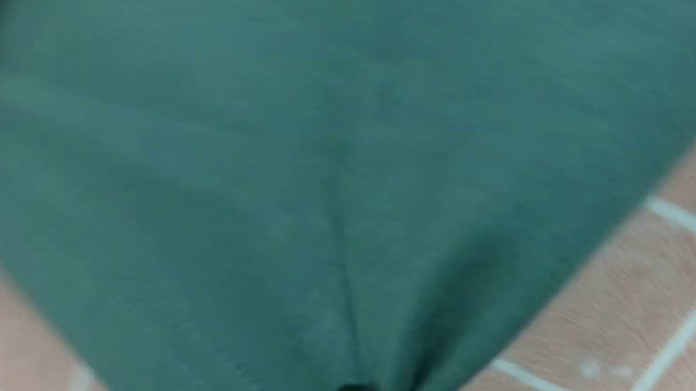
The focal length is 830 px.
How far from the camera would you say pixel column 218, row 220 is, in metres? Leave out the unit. 0.159
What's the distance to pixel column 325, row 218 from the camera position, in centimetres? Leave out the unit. 15.3
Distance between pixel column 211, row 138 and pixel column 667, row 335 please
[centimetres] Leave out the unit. 9.9
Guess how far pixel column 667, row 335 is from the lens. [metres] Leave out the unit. 0.167
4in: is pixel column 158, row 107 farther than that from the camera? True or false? true
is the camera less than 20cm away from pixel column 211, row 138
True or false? true
